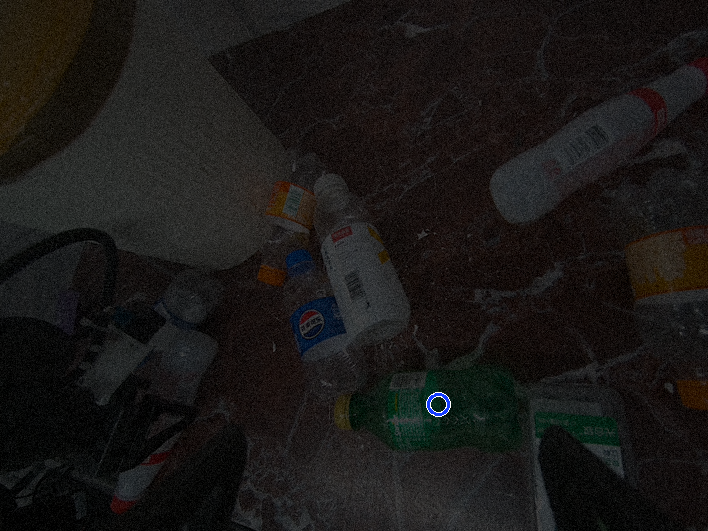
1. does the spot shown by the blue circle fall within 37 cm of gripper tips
Yes.
